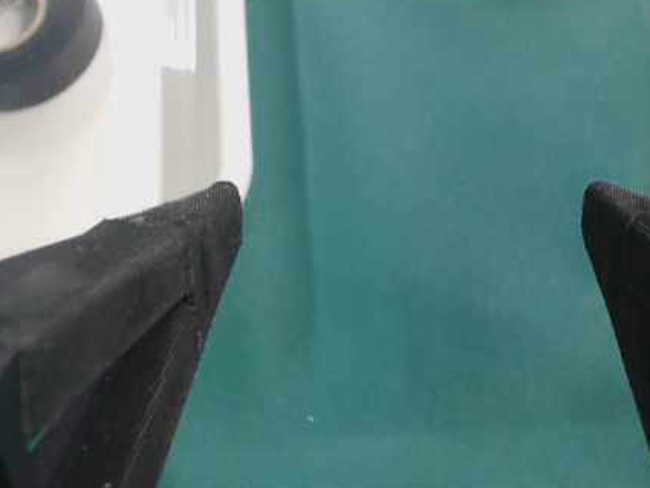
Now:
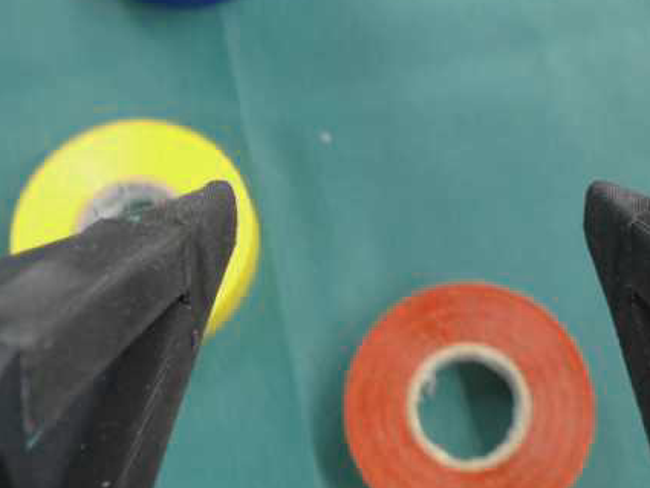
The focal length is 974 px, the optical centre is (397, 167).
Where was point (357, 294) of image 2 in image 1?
out of view
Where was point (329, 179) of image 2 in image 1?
out of view
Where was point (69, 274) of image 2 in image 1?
on the gripper
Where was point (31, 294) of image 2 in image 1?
on the gripper
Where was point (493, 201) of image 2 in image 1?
out of view
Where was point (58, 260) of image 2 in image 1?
on the gripper
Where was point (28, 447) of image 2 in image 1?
on the gripper
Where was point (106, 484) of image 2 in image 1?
on the gripper
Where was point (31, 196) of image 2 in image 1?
out of view
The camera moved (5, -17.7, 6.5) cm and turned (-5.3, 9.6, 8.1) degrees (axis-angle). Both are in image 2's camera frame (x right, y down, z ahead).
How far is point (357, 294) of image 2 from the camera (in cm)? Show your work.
Match in image 1: out of view, so can't triangulate
Depth ≈ 32.1 cm
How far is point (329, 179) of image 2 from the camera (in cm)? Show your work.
Match in image 1: out of view, so can't triangulate
Depth ≈ 33.4 cm
